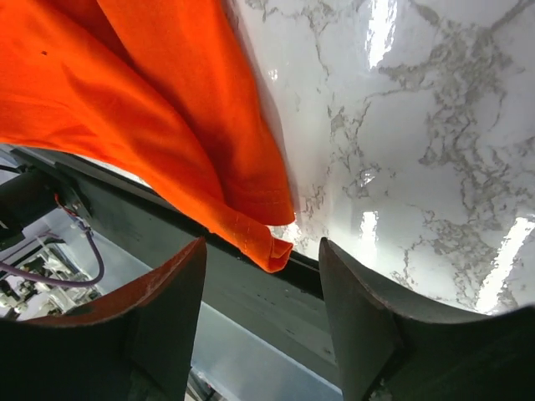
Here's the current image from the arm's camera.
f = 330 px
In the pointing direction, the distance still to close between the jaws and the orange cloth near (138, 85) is 6 cm.
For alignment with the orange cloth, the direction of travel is left.
